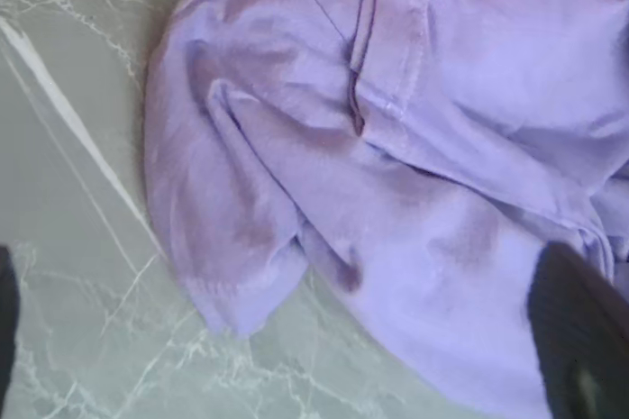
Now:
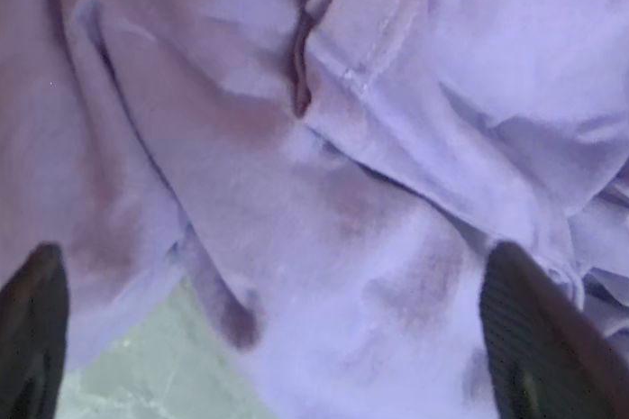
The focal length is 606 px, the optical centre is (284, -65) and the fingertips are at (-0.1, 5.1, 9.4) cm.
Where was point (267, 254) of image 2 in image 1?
[355, 220]
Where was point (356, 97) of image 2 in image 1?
[397, 120]
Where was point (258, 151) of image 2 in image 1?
[336, 157]
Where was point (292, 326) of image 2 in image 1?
[382, 271]
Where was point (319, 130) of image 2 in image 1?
[375, 143]
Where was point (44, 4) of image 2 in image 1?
[191, 93]
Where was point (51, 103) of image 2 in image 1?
[206, 151]
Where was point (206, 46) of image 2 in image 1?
[291, 101]
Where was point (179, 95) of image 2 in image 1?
[280, 132]
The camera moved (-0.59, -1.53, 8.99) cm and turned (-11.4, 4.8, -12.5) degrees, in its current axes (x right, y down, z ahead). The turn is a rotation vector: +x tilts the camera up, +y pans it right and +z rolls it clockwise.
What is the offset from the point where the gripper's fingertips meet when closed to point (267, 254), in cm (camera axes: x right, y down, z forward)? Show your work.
Match in image 1: (355, 220)
Lens distortion: small
Without the rotation = (355, 220) rotated by (11.4, -4.8, 12.5) degrees = (255, 86)
Disparity in y = 86 - 254 = -168 px
Pixels from centre = 86 - (-65) = 151 px
Depth = (focal length * move down - pixels from centre * move ahead) / disparity = (606 * (-1.53) - 151 * 8.99) / (-168) = (-927.18 - 1357.49) / (-168) = -2284.67 / (-168) = 13.6 cm
Right of the camera: about -0.4 cm
Down from the camera: about 6.7 cm
From the fingertips = (right, down, depth) - fingertips = (-0.4, 6.7, 13.6) - (-0.1, 5.1, 9.4) = (-0.3, 1.6, 4.2) cm
Between the fingers? no
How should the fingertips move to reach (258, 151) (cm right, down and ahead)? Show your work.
Match in image 1: (336, 157)
Lens distortion: small
Without the rotation = (336, 157) rotated by (11.4, -4.8, 12.5) degrees = (250, 29)
Disparity in y = 29 - 151 = -122 px
Pixels from centre = 29 - (-65) = 94 px
Depth = (focal length * move down - pixels from centre * move ahead) / disparity = (606 * (-1.53) - 94 * 8.99) / (-122) = (-927.18 - 845.06) / (-122) = -1772.24 / (-122) = 14.5 cm
Right of the camera: about -0.6 cm
Down from the camera: about 4.8 cm
From the fingertips = (right, down, depth) - fingertips = (-0.6, 4.8, 14.5) - (-0.1, 5.1, 9.4) = (-0.5, -0.3, 5.1) cm
Between the fingers? no
